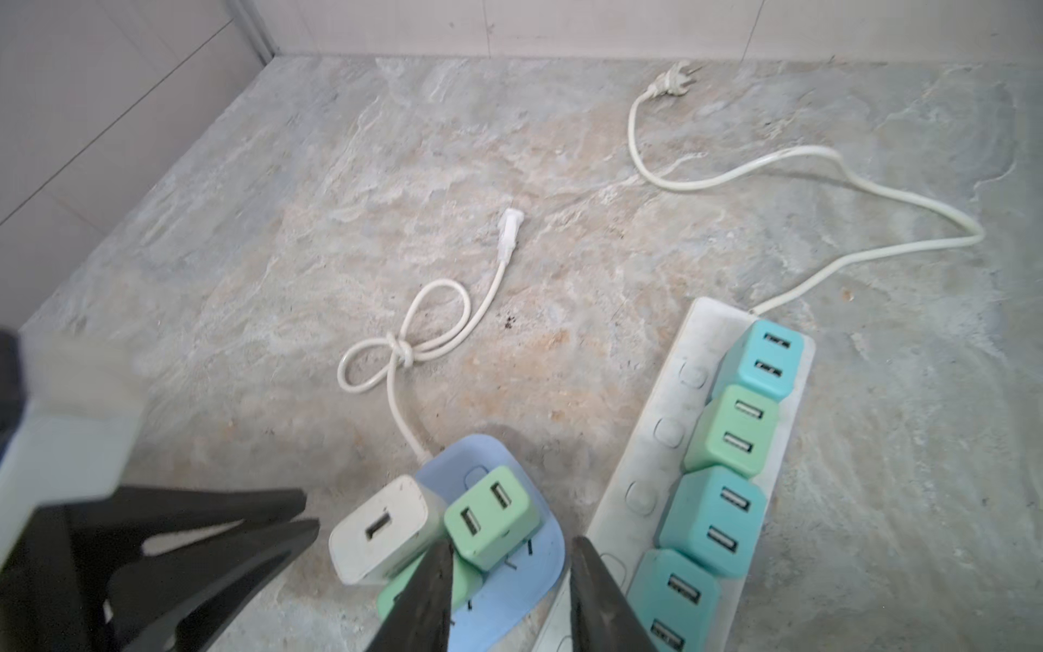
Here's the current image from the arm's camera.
How wide is the plug located at x=382, y=535, so I know how far to open the claw? [cm] Tell me briefly. -> Something like 3.3 cm.
From the pale blue socket block located at x=715, y=510, how far is the plug located at x=382, y=535? [cm] Tell me briefly. -> Roughly 14.9 cm in a straight line.
Given the pale blue socket block located at x=715, y=510 and the long white power strip, return the one closer to the camera. Tell me briefly. -> The pale blue socket block, it seems.
